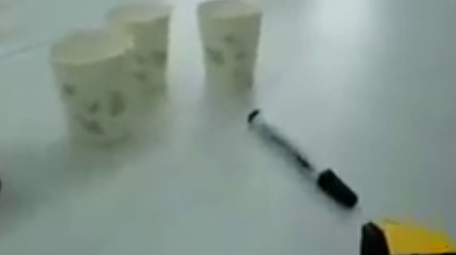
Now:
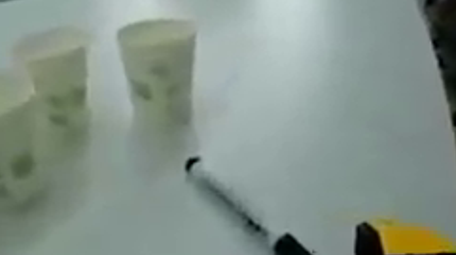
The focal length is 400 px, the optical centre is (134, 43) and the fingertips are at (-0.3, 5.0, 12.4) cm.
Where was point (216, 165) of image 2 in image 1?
[274, 117]
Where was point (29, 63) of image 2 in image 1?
[122, 23]
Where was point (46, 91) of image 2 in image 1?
[134, 50]
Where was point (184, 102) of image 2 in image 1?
[249, 71]
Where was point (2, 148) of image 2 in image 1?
[105, 87]
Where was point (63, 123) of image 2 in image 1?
[143, 80]
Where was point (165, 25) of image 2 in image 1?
[236, 3]
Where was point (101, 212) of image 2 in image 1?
[177, 150]
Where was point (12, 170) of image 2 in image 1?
[110, 107]
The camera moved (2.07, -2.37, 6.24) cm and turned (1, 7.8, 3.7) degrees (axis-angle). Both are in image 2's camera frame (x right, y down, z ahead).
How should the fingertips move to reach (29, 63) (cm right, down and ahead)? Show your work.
Match in image 1: (122, 23)
Lens distortion: too large to triangulate
Depth by eye ≈ 32.2 cm
Right of the camera ≈ -8.7 cm
Down from the camera ≈ 1.7 cm
From the fingertips = (right, down, depth) - fingertips = (-8.7, 1.7, 32.2) - (-0.3, 5.0, 12.4) = (-8.4, -3.3, 19.8) cm
Would closing now pinch that exact spot? no
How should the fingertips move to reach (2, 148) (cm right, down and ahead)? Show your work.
Match in image 1: (105, 87)
Lens distortion: too large to triangulate
Depth by eye ≈ 24.0 cm
Right of the camera ≈ -8.4 cm
Down from the camera ≈ 6.7 cm
From the fingertips = (right, down, depth) - fingertips = (-8.4, 6.7, 24.0) - (-0.3, 5.0, 12.4) = (-8.1, 1.7, 11.6) cm
Would closing now pinch that exact spot? no
